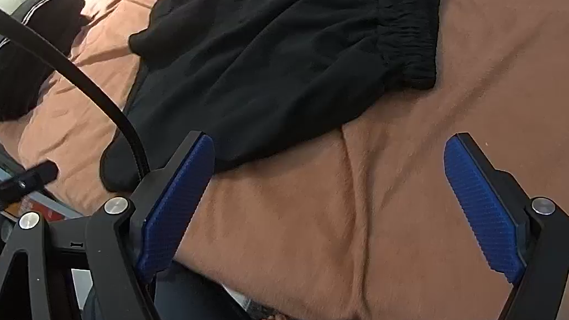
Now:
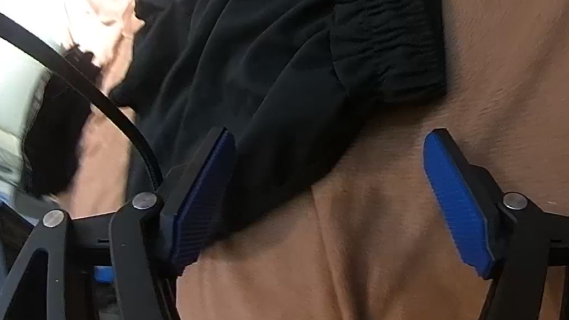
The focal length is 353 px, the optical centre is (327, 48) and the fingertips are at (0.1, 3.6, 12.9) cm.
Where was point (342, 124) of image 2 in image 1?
[380, 85]
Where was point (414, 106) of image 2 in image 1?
[416, 89]
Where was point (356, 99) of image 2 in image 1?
[392, 73]
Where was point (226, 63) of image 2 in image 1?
[282, 40]
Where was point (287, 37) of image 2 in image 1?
[345, 34]
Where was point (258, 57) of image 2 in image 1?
[322, 41]
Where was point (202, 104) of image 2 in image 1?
[250, 63]
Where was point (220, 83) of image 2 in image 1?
[272, 53]
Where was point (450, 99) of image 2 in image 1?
[436, 89]
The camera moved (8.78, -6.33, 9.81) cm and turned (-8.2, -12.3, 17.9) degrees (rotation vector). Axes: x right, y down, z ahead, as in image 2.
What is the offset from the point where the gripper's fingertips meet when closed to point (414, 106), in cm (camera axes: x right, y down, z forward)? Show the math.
Same point in image 1: (416, 89)
Lens distortion: small
With the camera's turn undone = (416, 89) rotated by (8.2, 12.3, -17.9) degrees = (503, -4)
Shift in y = -4 - 106 = -110 px
Pixels from centre = -4 - 48 = -52 px
Depth = (focal length * move down - pixels from centre * move ahead) / shift = (353 * (-6.33) - (-52) * 9.81) / (-110) = (-2234.49 - (-510.12)) / (-110) = -1724.37 / (-110) = 15.7 cm
Right of the camera: about 4.0 cm
Down from the camera: about 2.7 cm
From the fingertips = (right, down, depth) - fingertips = (4.0, 2.7, 15.7) - (0.1, 3.6, 12.9) = (3.9, -0.9, 2.8) cm
Would closing now pinch that exact spot? no
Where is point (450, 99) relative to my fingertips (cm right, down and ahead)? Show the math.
Same point in image 1: (436, 89)
Lens distortion: small
With the camera's turn undone = (436, 89) rotated by (8.2, 12.3, -17.9) degrees = (526, -11)
Shift in y = -11 - 99 = -110 px
Pixels from centre = -11 - 48 = -59 px
Depth = (focal length * move down - pixels from centre * move ahead) / shift = (353 * (-6.33) - (-59) * 9.81) / (-110) = (-2234.49 - (-578.79)) / (-110) = -1655.7 / (-110) = 15.1 cm
Right of the camera: about 5.5 cm
Down from the camera: about 2.3 cm
From the fingertips = (right, down, depth) - fingertips = (5.5, 2.3, 15.1) - (0.1, 3.6, 12.9) = (5.4, -1.3, 2.2) cm
Would closing now pinch that exact spot? no
